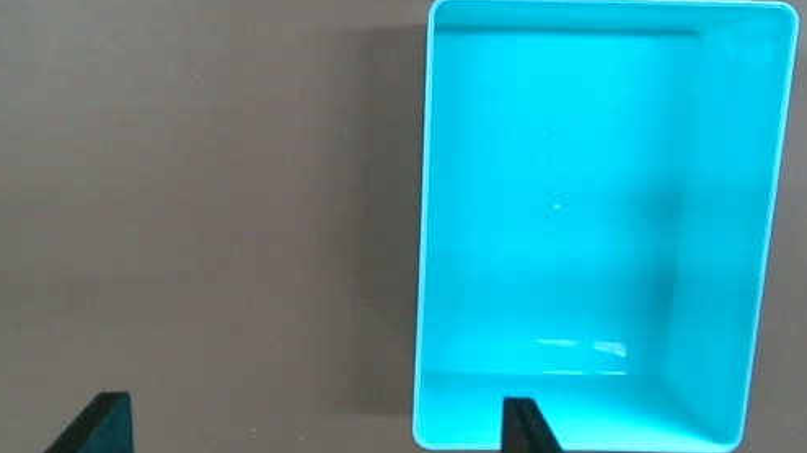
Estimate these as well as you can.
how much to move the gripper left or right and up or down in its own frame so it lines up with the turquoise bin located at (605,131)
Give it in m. To center the turquoise bin located at (605,131) on the tool axis, the gripper moves 0.211 meters right and 0.060 meters up.
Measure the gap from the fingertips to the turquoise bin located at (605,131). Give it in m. From the fingertips, the distance to the turquoise bin comes to 0.419 meters.
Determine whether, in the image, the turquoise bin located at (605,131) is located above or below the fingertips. The turquoise bin located at (605,131) appears above the fingertips in the image.
